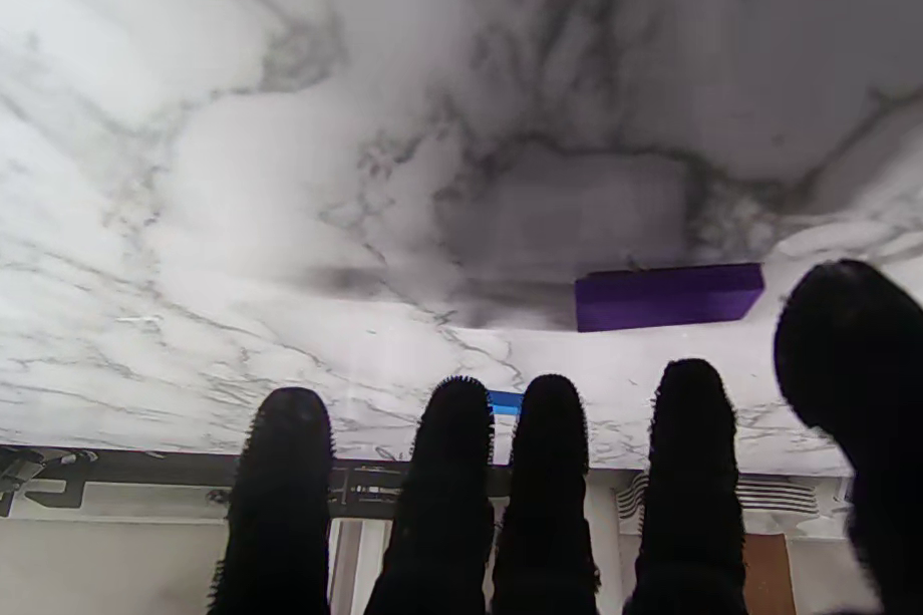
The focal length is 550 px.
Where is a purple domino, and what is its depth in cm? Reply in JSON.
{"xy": [665, 295], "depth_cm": 13.0}
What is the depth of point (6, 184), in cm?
10.1
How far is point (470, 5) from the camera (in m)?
0.066
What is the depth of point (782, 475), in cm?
67.1
